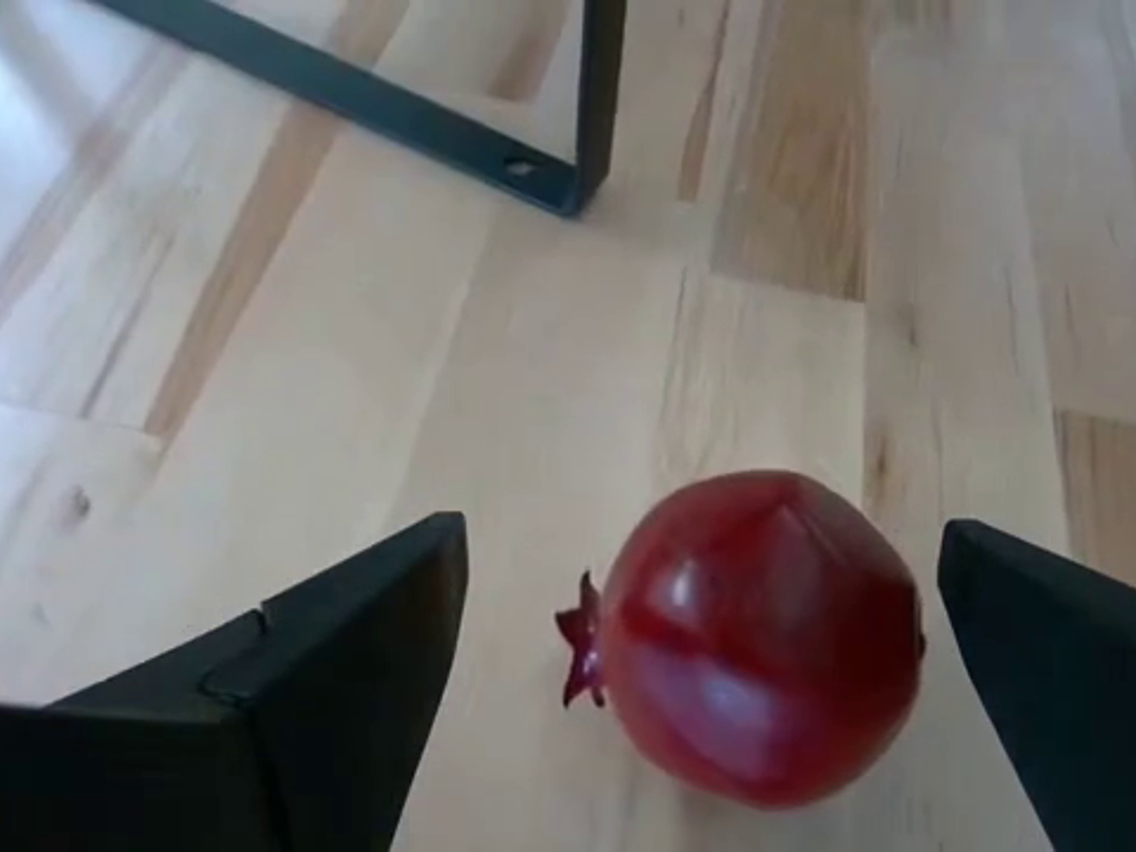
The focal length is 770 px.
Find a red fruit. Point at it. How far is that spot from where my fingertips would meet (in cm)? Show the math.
Where the fingertips would meet: at (712, 566), depth ≈ 11.0 cm
Red fruit: at (749, 642), depth ≈ 9.8 cm
Ahead = object depth - fingertip depth = 9.8 - 11.0 = -1.2 cm
Right of the fingertips ≈ 0.4 cm
Down from the fingertips ≈ 0.8 cm
Straight-line distance = sqrt(ahead^2 + right^2 + down^2) = sqrt((-1.2)^2 + 0.4^2 + 0.8^2) = 1.5 cm
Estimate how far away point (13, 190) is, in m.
0.172
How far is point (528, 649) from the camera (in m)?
0.135
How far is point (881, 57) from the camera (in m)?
0.233
